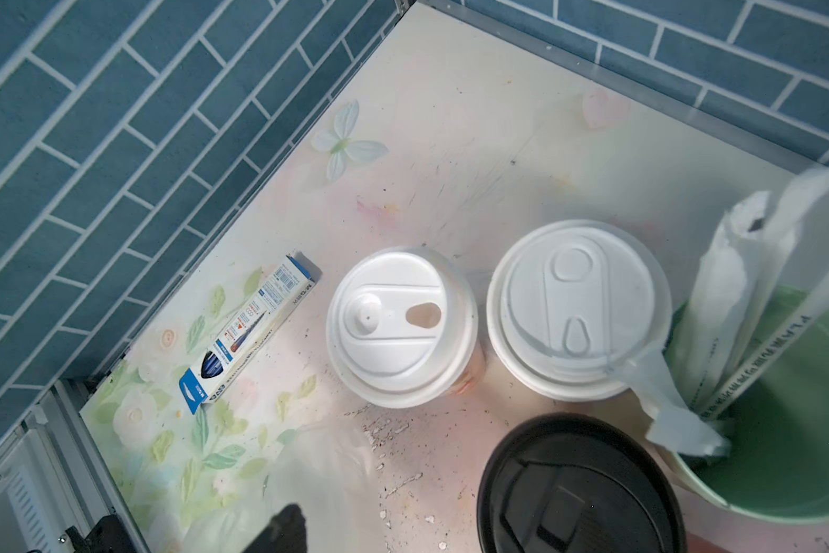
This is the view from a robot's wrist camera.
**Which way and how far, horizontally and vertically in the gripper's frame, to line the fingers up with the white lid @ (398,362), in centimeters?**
Move 2.0 centimeters to the left and 2.1 centimeters down.

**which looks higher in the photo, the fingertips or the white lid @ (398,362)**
The white lid @ (398,362) is higher in the photo.

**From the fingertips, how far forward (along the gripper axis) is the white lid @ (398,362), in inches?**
3.9 inches from the fingertips.

